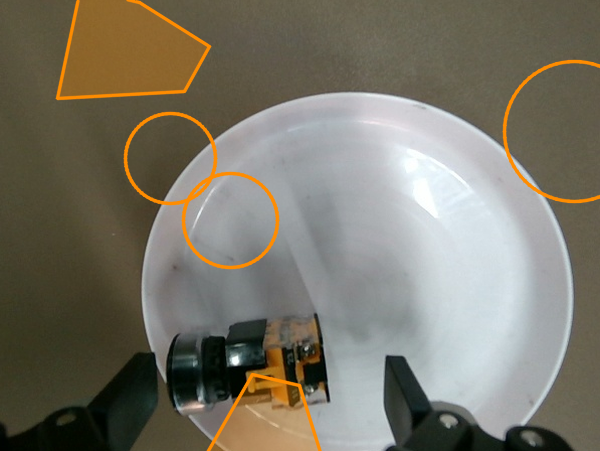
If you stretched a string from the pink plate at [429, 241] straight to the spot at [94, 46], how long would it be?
around 17.7 centimetres
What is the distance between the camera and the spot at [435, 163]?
around 16.6 centimetres
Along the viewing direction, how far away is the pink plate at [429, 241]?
around 17.6 centimetres
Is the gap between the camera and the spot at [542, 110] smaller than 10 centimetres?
no
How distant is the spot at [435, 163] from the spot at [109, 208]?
around 15.5 centimetres
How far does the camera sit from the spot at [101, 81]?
around 17.9 centimetres
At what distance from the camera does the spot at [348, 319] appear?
around 18.7 centimetres
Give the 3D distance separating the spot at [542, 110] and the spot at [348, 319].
around 12.5 centimetres
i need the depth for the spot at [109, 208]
around 19.1 centimetres
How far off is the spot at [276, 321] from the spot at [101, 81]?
around 13.9 centimetres
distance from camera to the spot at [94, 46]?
around 17.6 centimetres
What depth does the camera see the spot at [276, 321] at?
around 18.4 centimetres
